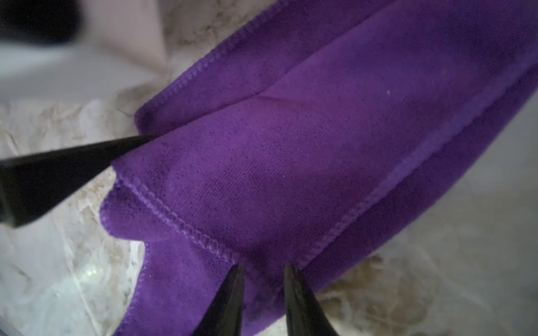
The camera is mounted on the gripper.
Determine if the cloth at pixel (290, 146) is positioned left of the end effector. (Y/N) N
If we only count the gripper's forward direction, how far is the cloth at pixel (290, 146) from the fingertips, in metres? 0.027 metres
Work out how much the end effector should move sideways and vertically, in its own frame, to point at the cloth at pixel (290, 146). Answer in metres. right by 0.012 metres and up by 0.054 metres
